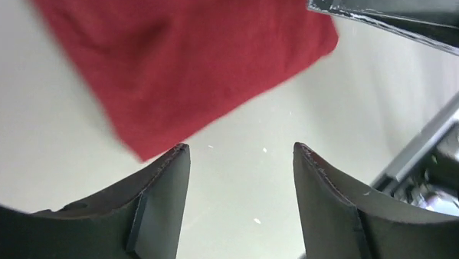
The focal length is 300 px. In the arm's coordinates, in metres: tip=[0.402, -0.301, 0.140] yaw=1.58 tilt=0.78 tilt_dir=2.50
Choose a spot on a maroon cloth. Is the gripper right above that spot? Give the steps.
Maroon cloth: at (181, 22)
Going straight down, the gripper lands at: (172, 105)
Gap right in the picture ≈ 0.011 m
Gap up in the picture ≈ 0.063 m
Picture right, in the arm's axes = (cos(yaw), sin(yaw)) = (cos(1.58), sin(1.58)) = (-0.009, 1.000)
Picture up, in the arm's axes = (-sin(yaw), cos(yaw)) = (-1.000, -0.009)
Move = gap right × picture right + gap up × picture up = 0.011 × (-0.009, 1.000) + 0.063 × (-1.000, -0.009) = (-0.063, 0.010) m
New position = tip + move = (0.402, -0.301) + (-0.063, 0.010) = (0.339, -0.291) m
Distance to move = √((-0.063)² + 0.010²) = 0.064 m
Lined up (within 0.02 m)? 0.064 ≥ 0.02, so no
